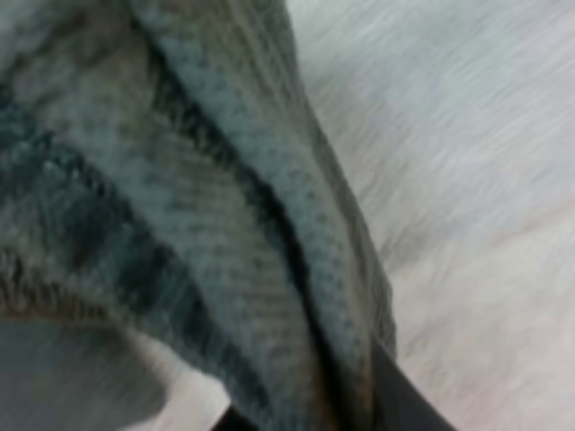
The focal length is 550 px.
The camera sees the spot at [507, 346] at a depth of 288 mm.
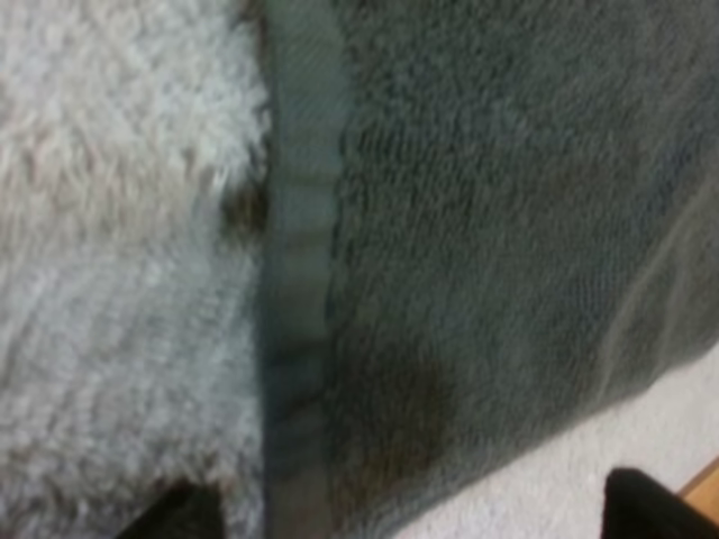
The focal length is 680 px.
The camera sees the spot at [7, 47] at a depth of 70 mm.
